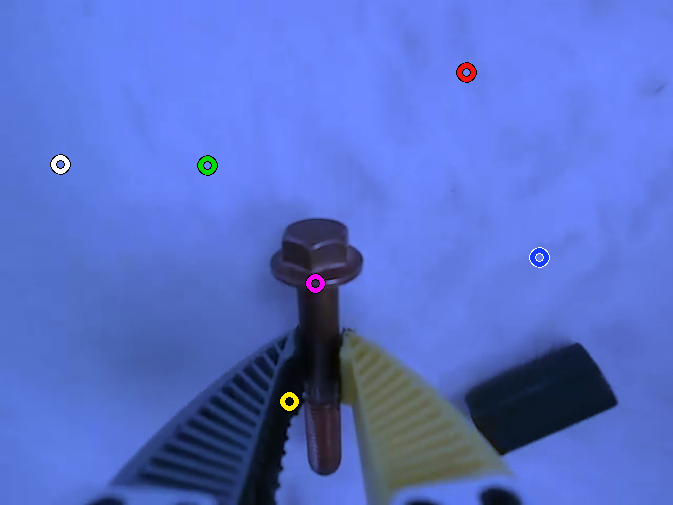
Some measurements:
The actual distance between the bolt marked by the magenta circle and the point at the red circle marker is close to 5.8 centimetres.
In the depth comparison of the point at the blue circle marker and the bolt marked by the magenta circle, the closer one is the bolt marked by the magenta circle.
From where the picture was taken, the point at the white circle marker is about 11.7 centimetres away.
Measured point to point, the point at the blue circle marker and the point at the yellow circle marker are 7.2 centimetres apart.
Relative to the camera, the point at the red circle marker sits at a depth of 10.7 centimetres.
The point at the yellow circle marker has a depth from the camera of 10.5 centimetres.
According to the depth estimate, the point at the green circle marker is 11.6 centimetres from the camera.
